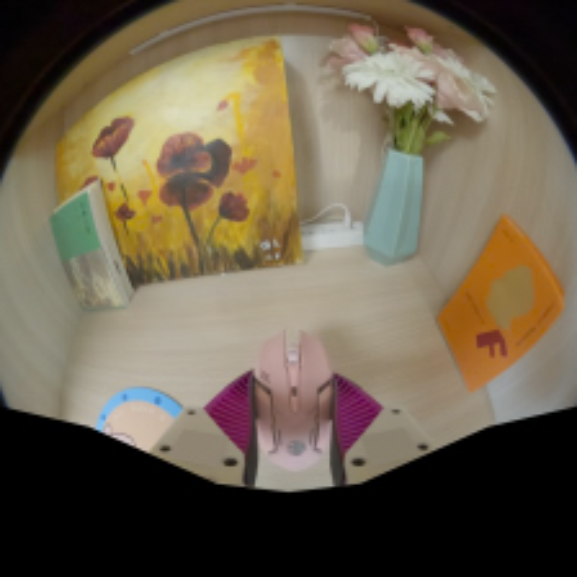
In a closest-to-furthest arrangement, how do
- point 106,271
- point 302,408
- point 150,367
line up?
1. point 302,408
2. point 150,367
3. point 106,271

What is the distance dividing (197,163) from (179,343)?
0.26m

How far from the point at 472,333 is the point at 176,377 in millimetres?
394

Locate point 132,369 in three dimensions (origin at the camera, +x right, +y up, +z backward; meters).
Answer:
(-0.237, -0.124, -0.263)

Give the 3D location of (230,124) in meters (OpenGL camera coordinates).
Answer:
(-0.079, 0.219, -0.236)

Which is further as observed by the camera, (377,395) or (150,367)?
(150,367)

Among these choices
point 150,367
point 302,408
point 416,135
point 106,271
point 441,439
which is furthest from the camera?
point 106,271

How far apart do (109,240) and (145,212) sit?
0.09 metres

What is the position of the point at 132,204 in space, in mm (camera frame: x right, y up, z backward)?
(-257, 136, -284)

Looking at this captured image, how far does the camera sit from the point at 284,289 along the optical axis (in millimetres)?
352

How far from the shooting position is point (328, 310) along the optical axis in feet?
1.05

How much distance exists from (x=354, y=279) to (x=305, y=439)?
0.916 ft

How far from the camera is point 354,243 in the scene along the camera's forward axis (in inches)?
16.20

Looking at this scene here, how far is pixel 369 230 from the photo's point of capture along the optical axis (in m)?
0.34

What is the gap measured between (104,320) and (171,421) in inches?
10.58

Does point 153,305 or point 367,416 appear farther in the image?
point 153,305

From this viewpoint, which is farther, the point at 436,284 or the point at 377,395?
the point at 436,284

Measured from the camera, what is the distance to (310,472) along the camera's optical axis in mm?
176

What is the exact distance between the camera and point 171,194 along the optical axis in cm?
28.6

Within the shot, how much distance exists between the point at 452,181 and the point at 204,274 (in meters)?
0.44

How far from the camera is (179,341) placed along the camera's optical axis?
29.7 cm

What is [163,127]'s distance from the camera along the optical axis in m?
0.22

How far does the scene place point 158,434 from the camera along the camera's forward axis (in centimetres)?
20.0
